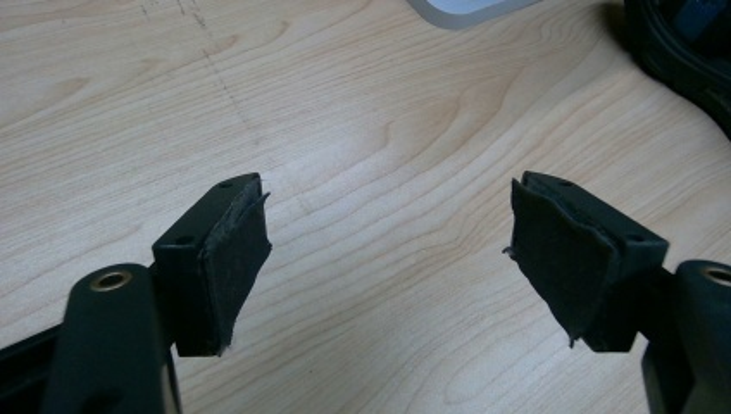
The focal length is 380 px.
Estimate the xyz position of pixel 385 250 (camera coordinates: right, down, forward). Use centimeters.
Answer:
(0.9, 2.1, 17.7)

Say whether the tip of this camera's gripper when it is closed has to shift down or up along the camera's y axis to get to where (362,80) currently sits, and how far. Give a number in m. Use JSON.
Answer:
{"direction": "up", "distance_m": 0.071}

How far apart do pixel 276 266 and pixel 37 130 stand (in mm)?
136

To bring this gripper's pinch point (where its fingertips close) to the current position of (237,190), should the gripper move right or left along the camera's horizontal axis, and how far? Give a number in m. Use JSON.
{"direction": "left", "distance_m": 0.037}

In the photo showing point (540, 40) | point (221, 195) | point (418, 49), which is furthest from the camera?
point (540, 40)

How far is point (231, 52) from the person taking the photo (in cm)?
21.8

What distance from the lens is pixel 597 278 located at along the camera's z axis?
75mm

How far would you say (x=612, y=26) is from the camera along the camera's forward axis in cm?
28.3

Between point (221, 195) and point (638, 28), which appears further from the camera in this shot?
point (638, 28)

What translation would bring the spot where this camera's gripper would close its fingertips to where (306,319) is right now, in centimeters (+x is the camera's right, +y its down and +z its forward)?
(-3.0, 5.2, 5.1)

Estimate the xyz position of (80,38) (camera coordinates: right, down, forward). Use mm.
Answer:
(-159, -94, 207)

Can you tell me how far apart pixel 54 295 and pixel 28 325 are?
12 millimetres

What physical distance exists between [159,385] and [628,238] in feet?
0.272

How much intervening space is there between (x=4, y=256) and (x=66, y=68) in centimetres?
10.5

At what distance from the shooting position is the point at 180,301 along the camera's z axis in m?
0.073

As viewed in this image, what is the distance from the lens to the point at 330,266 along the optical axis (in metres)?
0.170

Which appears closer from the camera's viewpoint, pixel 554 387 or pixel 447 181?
pixel 554 387

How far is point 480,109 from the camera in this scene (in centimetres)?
22.6

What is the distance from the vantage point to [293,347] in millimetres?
153

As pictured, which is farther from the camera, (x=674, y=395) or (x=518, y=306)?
(x=518, y=306)

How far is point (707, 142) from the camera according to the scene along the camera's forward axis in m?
0.242

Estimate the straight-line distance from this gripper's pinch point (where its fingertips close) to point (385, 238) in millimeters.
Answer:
75

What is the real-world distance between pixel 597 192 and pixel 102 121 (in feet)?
0.875

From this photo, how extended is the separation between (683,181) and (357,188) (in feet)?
0.651

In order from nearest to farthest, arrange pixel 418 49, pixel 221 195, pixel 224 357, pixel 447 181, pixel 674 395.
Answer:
pixel 674 395 < pixel 221 195 < pixel 224 357 < pixel 447 181 < pixel 418 49

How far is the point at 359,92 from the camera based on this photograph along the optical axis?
0.218 m

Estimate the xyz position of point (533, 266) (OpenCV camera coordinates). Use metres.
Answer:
(0.044, 0.015, 0.097)
